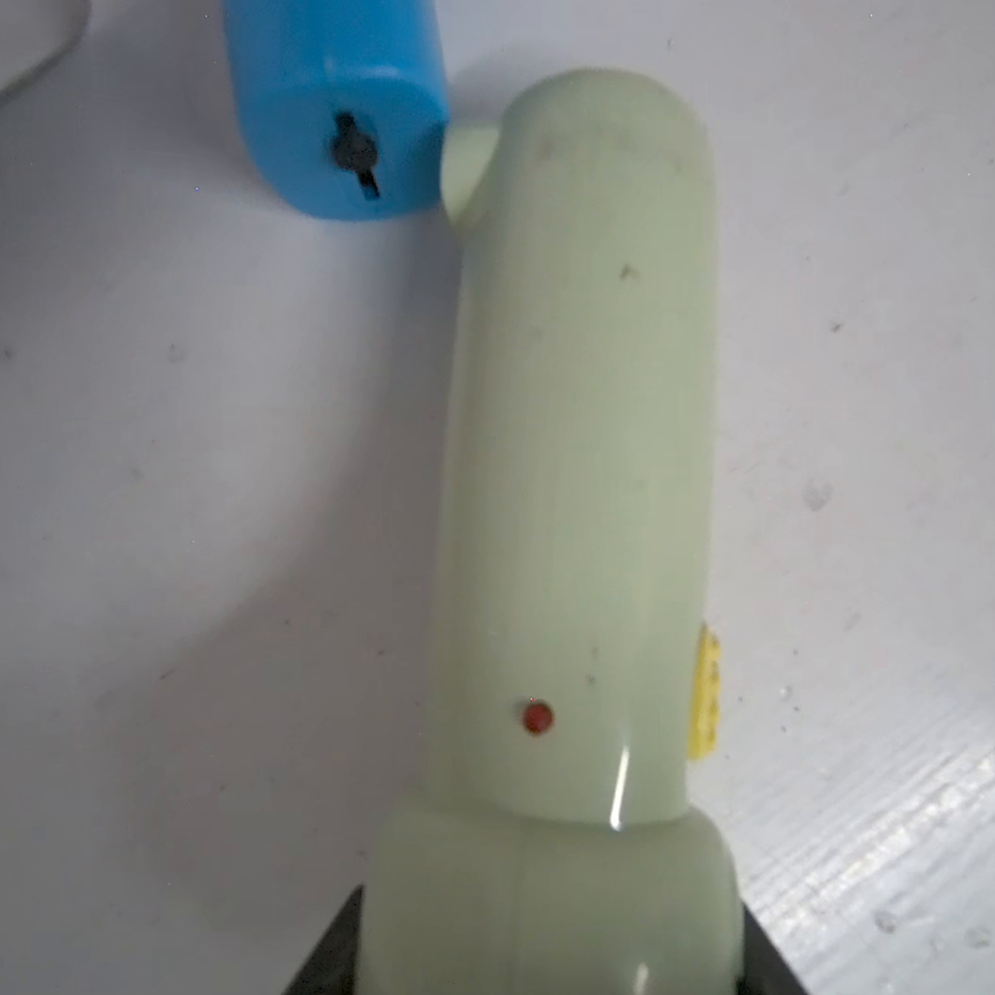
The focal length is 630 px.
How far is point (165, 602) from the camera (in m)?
0.108
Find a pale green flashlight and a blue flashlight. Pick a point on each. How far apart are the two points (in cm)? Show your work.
Pale green flashlight: pixel (576, 439), depth ≈ 7.7 cm
Blue flashlight: pixel (334, 108), depth ≈ 8.5 cm
Difference across the image ≈ 5.4 cm
Depth difference = 8.5 − 7.7 = 0.8 cm
Straight-line distance = √(difference across the image² + depth difference²) = √(5.4² + 0.8²) = 5.5 cm
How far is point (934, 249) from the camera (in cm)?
11.7
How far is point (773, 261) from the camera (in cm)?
11.5
